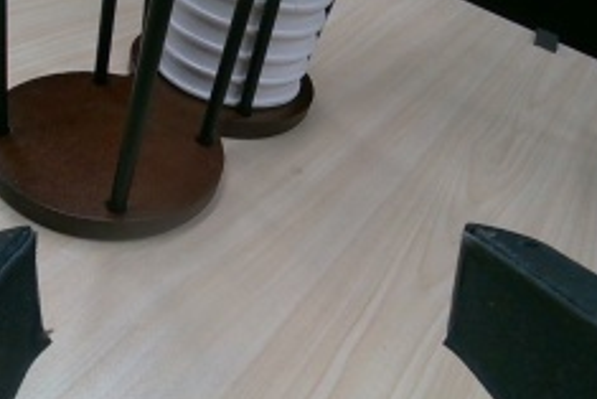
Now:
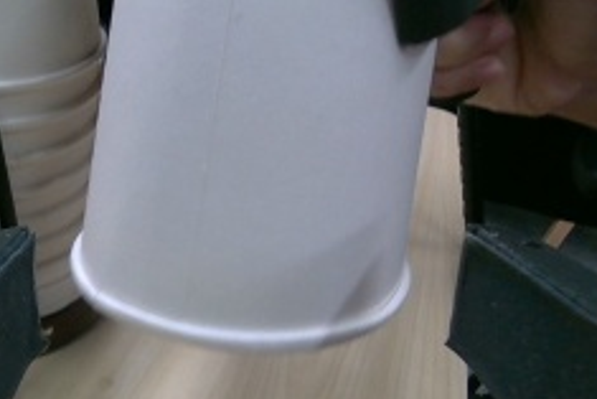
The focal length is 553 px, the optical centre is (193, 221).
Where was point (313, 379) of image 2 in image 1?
[471, 220]
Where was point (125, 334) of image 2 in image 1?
[319, 140]
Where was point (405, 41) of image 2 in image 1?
moved
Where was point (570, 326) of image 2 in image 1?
on the gripper
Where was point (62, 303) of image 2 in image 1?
[271, 101]
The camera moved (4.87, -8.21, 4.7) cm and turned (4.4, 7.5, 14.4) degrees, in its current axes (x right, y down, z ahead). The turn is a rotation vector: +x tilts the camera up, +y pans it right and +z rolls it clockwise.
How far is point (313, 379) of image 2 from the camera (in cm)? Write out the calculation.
In image 1: (471, 220)
Lens distortion: small
Without the rotation = (471, 220) rotated by (-4.4, -7.5, -14.4) degrees = (383, 204)
Disparity in y = 204 - 379 = -175 px
Pixels from centre = 204 - 221 = -17 px
Depth = (focal length · move down - pixels from centre · move ahead) / disparity = (553 · (-8.21) - (-17) · 4.7) / (-175) = (-4540.13 - (-79.9)) / (-175) = -4460.23 / (-175) = 25.5 cm
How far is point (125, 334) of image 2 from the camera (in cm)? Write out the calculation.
In image 1: (319, 140)
Lens distortion: small
Without the rotation = (319, 140) rotated by (-4.4, -7.5, -14.4) degrees = (226, 165)
Disparity in y = 165 - 334 = -169 px
Pixels from centre = 165 - 221 = -56 px
Depth = (focal length · move down - pixels from centre · move ahead) / disparity = (553 · (-8.21) - (-56) · 4.7) / (-169) = (-4540.13 - (-263.2)) / (-169) = -4276.93 / (-169) = 25.3 cm
